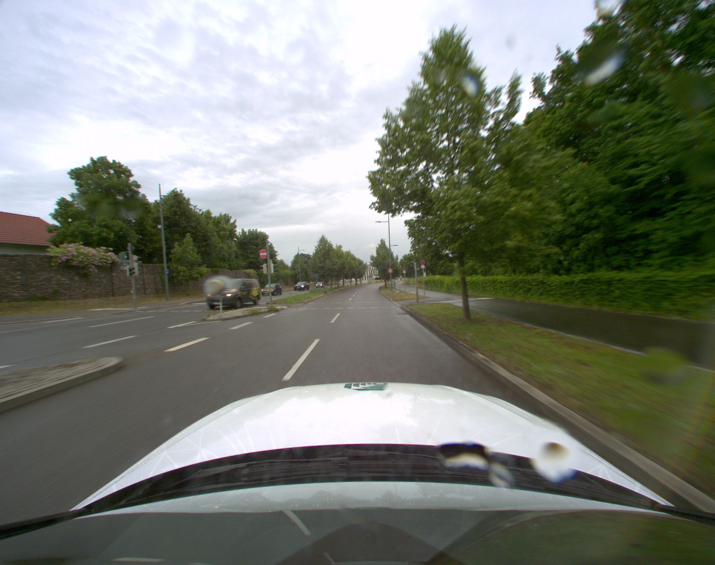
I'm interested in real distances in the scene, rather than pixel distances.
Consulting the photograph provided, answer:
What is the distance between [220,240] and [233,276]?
24.3 ft

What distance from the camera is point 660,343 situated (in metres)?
5.09

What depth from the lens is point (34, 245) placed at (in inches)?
1051

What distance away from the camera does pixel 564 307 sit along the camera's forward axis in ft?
35.0

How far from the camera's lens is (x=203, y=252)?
35.6 m

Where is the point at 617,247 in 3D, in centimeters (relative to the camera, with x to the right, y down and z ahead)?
(1184, -153, 1243)

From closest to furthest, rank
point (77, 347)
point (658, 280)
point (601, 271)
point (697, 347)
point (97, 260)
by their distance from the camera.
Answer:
point (697, 347) < point (77, 347) < point (658, 280) < point (601, 271) < point (97, 260)

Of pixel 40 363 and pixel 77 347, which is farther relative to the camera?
pixel 77 347

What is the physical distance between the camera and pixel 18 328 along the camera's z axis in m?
10.4

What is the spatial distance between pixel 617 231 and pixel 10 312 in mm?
30574

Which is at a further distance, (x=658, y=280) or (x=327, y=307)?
(x=327, y=307)

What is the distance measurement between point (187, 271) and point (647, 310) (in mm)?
33355

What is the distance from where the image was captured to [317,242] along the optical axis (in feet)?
127

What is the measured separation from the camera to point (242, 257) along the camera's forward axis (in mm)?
52729

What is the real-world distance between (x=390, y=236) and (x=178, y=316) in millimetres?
26700

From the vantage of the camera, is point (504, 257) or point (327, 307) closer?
point (504, 257)

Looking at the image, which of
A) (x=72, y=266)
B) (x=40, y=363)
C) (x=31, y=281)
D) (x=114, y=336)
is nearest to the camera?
(x=40, y=363)

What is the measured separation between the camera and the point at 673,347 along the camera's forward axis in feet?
15.6

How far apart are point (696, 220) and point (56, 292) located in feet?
102

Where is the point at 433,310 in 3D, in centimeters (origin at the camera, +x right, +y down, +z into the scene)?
(326, 135, 1235)

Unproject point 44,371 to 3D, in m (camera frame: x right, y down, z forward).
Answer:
(-5.45, 1.53, 4.58)

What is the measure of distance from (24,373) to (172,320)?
27.2 feet

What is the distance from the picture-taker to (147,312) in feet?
51.4
